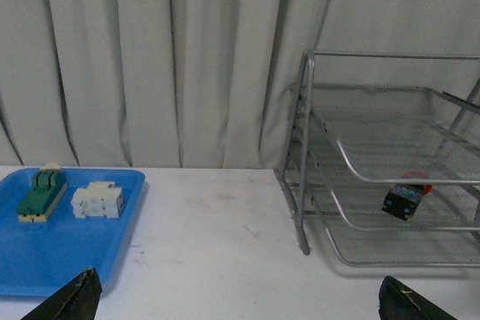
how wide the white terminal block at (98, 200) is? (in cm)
8.4 cm.
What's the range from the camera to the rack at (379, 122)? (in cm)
67.9 cm.
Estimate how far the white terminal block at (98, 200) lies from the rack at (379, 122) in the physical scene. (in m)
0.556 m.
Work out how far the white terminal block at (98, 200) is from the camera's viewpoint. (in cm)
57.6 cm.
